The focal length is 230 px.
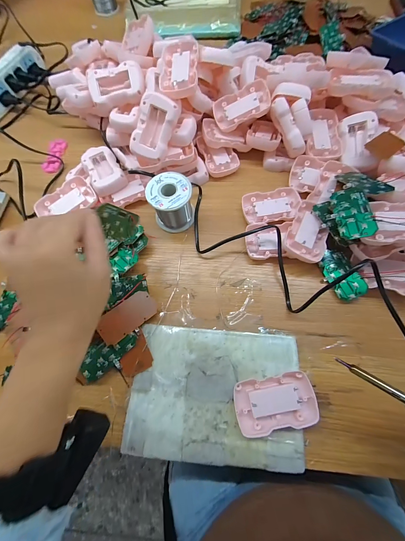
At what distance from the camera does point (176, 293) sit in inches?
12.77

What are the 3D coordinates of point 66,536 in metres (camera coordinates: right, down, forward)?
(-0.464, 0.905, 0.828)

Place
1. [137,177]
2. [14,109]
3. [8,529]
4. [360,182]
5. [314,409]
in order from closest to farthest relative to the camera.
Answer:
[8,529]
[314,409]
[360,182]
[137,177]
[14,109]

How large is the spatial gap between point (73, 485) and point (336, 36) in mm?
804

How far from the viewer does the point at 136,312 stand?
11.92 inches

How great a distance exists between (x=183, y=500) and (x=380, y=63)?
713mm

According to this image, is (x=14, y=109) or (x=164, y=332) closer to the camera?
(x=164, y=332)

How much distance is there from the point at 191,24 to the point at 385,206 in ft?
1.91

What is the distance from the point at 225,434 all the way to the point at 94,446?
136 mm

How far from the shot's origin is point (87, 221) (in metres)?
0.20

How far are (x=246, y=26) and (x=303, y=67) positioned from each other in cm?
27.9

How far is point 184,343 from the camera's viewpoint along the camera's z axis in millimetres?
299

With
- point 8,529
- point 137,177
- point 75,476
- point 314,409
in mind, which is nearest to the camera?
point 8,529

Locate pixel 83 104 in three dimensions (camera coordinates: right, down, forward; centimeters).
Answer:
(-19.1, -26.7, 36.4)

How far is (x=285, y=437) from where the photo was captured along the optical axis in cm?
26.0

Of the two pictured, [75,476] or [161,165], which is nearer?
[75,476]

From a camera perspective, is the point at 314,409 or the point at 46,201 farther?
the point at 46,201

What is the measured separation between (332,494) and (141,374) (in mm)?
269

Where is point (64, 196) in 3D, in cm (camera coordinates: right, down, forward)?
(-21.7, -11.7, 36.0)

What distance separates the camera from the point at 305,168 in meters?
0.35

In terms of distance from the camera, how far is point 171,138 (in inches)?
13.36

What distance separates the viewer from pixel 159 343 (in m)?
0.30

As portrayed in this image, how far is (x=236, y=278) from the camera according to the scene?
12.97 inches
